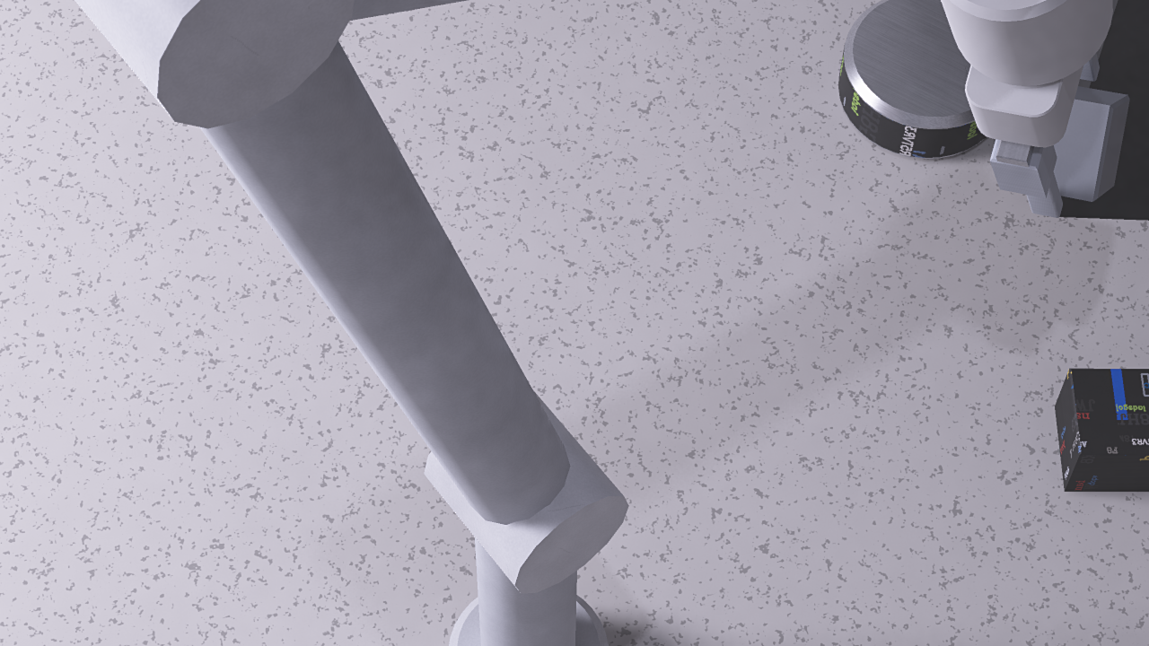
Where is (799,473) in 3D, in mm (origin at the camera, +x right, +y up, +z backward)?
(105, -70, -1137)

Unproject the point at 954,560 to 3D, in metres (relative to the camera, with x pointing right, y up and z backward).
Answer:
(0.175, -0.109, -1.115)

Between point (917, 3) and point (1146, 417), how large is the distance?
0.839 ft

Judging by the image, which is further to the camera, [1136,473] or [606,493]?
[1136,473]

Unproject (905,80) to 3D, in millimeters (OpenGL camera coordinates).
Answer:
(165, 121, -1209)

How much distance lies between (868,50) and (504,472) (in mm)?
457

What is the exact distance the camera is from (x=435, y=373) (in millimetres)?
748

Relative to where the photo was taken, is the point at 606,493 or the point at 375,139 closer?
the point at 375,139

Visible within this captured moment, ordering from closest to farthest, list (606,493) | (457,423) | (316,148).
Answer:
(316,148) → (457,423) → (606,493)

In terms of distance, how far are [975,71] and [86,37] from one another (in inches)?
21.42

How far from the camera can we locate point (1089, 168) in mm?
995

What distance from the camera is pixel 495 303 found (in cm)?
118.2

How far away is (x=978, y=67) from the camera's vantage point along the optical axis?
890 millimetres

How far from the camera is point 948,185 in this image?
1.219 meters

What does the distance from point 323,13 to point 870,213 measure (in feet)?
2.262

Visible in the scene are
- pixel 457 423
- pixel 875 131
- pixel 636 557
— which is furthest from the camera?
pixel 875 131

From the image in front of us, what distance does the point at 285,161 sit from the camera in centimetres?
60.8

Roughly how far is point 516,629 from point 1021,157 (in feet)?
0.907

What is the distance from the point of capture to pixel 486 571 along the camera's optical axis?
95.1 cm

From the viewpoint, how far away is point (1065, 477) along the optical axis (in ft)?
3.711

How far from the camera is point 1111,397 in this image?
1115mm

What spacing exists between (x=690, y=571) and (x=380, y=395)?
6.77 inches

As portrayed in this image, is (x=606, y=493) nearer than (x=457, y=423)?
No
